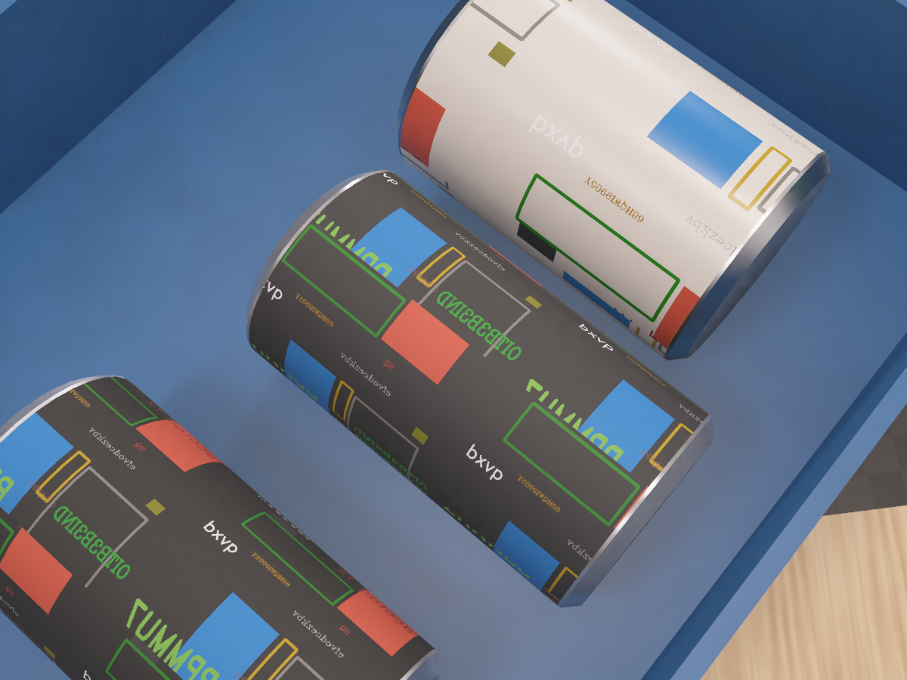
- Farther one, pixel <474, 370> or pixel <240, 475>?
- Pixel <240, 475>
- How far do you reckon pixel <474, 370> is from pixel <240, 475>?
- 9.6 cm
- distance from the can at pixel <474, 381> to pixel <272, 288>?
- 6.1 cm
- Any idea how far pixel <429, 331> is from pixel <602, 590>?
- 10.0 cm
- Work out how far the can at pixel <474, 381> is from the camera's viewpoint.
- 29.8 cm
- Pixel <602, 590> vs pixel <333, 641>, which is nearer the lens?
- Pixel <333, 641>
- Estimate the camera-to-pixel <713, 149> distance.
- 31.2 cm
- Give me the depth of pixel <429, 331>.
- 30.2 cm
